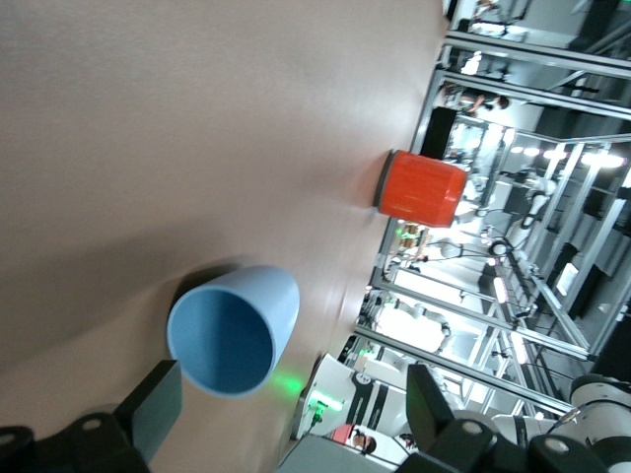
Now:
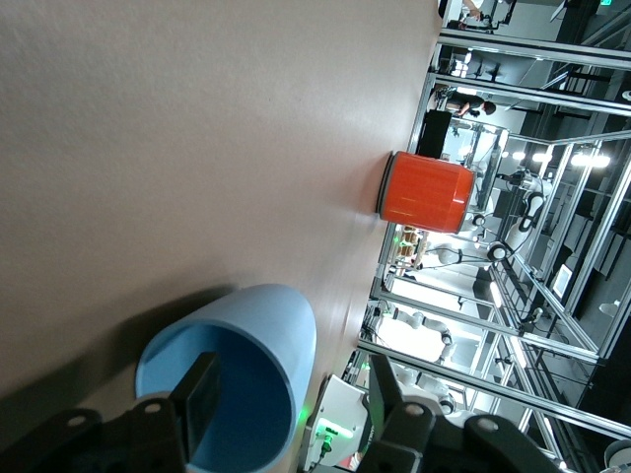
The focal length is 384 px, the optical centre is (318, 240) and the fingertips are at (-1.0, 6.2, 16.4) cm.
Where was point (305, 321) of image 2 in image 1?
[290, 296]
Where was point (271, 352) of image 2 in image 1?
[264, 316]
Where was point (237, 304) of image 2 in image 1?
[238, 277]
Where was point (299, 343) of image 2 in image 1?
[285, 312]
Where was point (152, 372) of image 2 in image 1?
[178, 325]
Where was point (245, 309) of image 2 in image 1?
[245, 282]
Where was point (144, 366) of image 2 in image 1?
[172, 319]
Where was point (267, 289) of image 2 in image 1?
[265, 269]
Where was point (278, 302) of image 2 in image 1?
[272, 280]
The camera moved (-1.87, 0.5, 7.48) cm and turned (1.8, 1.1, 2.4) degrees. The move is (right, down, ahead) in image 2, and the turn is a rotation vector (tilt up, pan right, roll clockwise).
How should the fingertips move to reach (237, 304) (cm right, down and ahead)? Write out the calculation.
Same point in image 1: (238, 277)
Lens distortion: small
With the camera's turn undone = (238, 277) rotated by (-1.8, -1.1, -2.4) degrees = (232, 293)
Disparity in y = 293 - 304 = -11 px
Pixels from centre = 293 - 240 = 53 px
Depth = (focal length × move down - pixels from centre × move ahead) / disparity = (384 × 0.5 - 53 × 7.48) / (-11) = (192 - 396.44) / (-11) = -204.44 / (-11) = 18.6 cm
Right of the camera = (x - centre x) × depth / focal length = (237 - 318) × 18.6 / 384 = -3.9 cm
Down from the camera = (y - centre y) × depth / focal length = (304 - 240) × 18.6 / 384 = 3.1 cm
From the fingertips = (right, down, depth) - fingertips = (-3.9, 3.1, 18.6) - (-1.0, 6.2, 16.4) = (-2.9, -3.1, 2.2) cm
Between the fingers? no
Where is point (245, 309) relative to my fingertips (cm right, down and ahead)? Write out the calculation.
Same point in image 1: (245, 282)
Lens distortion: small, but the parallax is too slight for a reliable depth
Estimated depth ≈ 17.9 cm
Right of the camera = (x - centre x) × depth / focal length = (245 - 318) × 17.9 / 384 = -3.4 cm
Down from the camera = (y - centre y) × depth / focal length = (309 - 240) × 17.9 / 384 = 3.2 cm
From the fingertips = (right, down, depth) - fingertips = (-3.4, 3.2, 17.9) - (-1.0, 6.2, 16.4) = (-2.4, -3.0, 1.5) cm
Between the fingers? no
